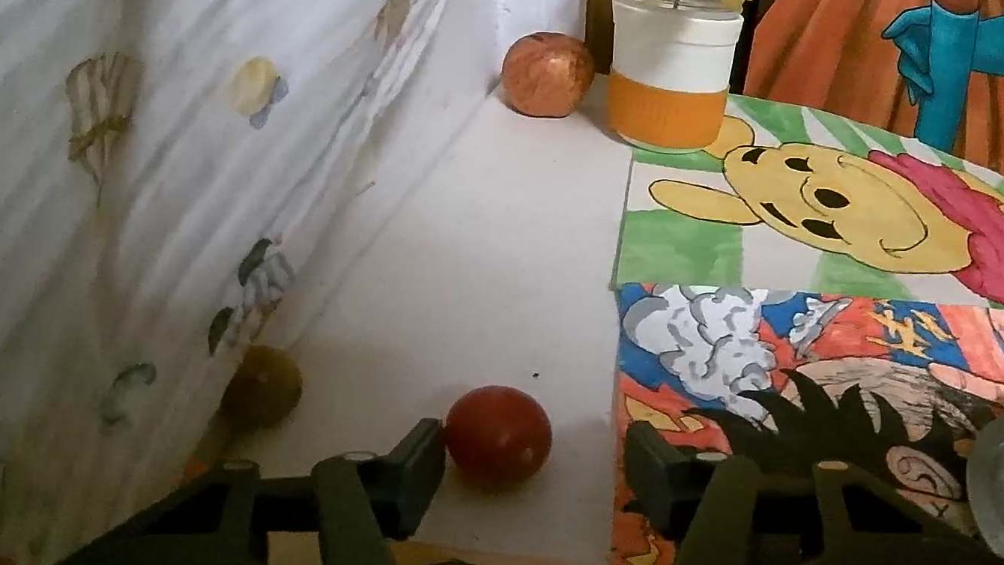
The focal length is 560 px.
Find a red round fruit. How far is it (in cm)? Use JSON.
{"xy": [500, 434], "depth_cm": 15.1}
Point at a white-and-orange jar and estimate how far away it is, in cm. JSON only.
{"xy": [676, 79], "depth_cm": 30.6}
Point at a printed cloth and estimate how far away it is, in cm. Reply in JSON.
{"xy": [155, 79], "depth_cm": 9.3}
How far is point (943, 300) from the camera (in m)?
0.225
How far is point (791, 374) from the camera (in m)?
0.199
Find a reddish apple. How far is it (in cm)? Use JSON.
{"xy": [548, 75], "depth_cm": 34.5}
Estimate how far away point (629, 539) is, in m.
0.148
